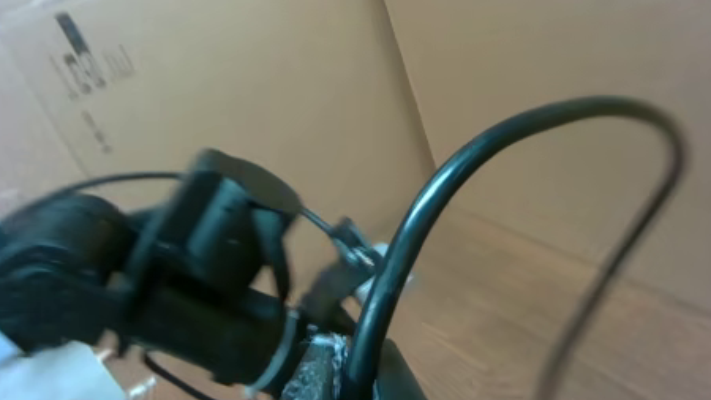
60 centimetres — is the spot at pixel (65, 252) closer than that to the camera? Yep
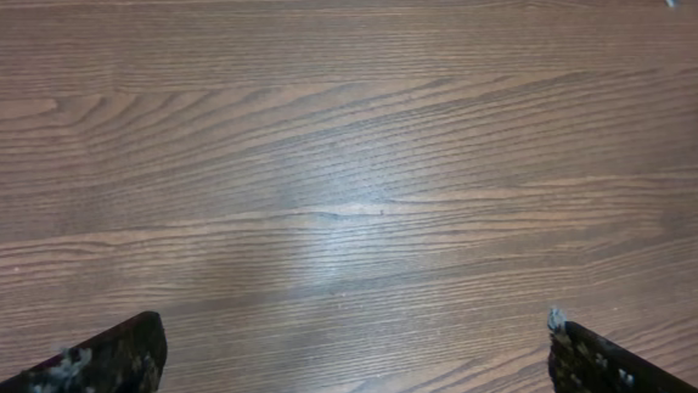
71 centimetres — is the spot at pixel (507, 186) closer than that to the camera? Yep
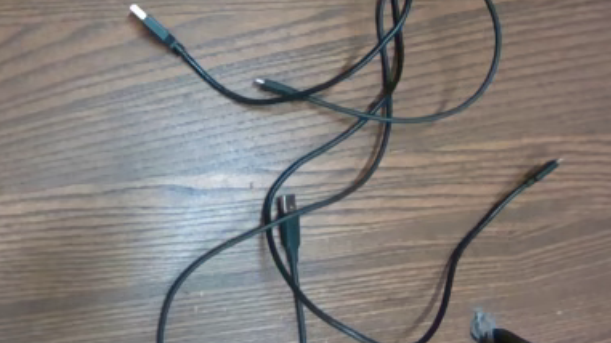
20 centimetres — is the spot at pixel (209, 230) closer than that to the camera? Nope
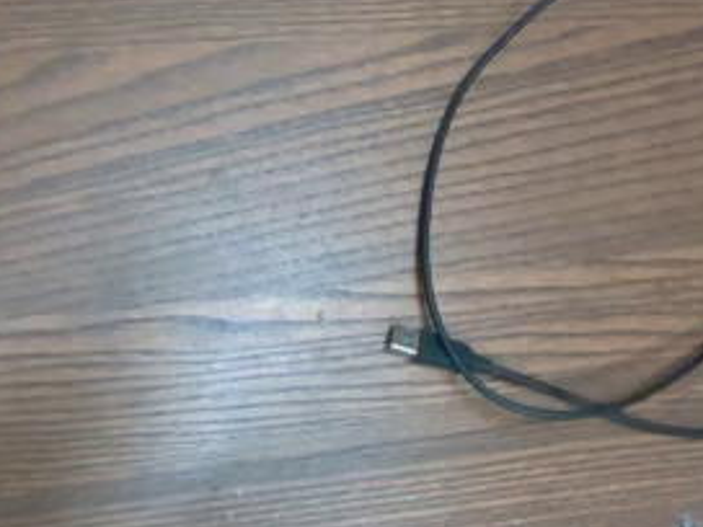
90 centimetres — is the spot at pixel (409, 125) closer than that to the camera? Yep
